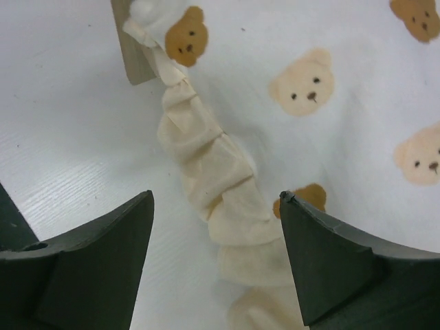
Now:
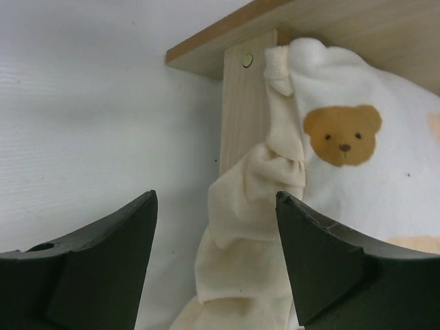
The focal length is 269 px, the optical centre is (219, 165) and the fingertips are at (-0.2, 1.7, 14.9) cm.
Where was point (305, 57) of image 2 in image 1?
[140, 13]
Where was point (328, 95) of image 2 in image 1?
[166, 24]
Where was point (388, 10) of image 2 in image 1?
out of view
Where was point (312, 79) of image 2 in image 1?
[154, 23]
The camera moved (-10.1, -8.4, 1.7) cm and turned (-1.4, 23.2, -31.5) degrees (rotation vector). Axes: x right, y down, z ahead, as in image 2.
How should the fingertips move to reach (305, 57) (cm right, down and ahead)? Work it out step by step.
Match in image 1: (140, 13)
Lens distortion: small
With the camera's turn undone = (140, 13) rotated by (1.4, -23.2, 31.5) degrees = (123, -74)
Disparity in x = 123 - 305 = -182 px
Pixels from centre = 123 - 219 = -96 px
Depth = (focal length * move right - pixels from centre * move ahead) / disparity = (269 * (-10.1) - (-96) * 1.7) / (-182) = (-2716.9 - (-163.2)) / (-182) = -2553.7 / (-182) = 14.0 cm
Right of the camera = (x - centre x) * depth / focal length = (305 - 219) * 14.0 / 269 = 4.5 cm
Down from the camera = (y - centre y) * depth / focal length = (57 - 165) * 14.0 / 269 = -5.6 cm
Offset = (right, down, depth) - fingertips = (4.5, -5.6, 14.0) - (-0.2, 1.7, 14.9) = (4.7, -7.3, -0.9) cm
Between the fingers? no
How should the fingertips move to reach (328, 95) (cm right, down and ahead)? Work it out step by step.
Match in image 1: (166, 24)
Lens distortion: small
With the camera's turn undone = (166, 24) rotated by (1.4, -23.2, 31.5) degrees = (143, -39)
Disparity in x = 143 - 328 = -185 px
Pixels from centre = 143 - 219 = -76 px
Depth = (focal length * move right - pixels from centre * move ahead) / disparity = (269 * (-10.1) - (-76) * 1.7) / (-185) = (-2716.9 - (-129.2)) / (-185) = -2587.7 / (-185) = 14.0 cm
Right of the camera = (x - centre x) * depth / focal length = (328 - 219) * 14.0 / 269 = 5.7 cm
Down from the camera = (y - centre y) * depth / focal length = (95 - 165) * 14.0 / 269 = -3.6 cm
Offset = (right, down, depth) - fingertips = (5.7, -3.6, 14.0) - (-0.2, 1.7, 14.9) = (5.9, -5.3, -0.9) cm
Between the fingers? no
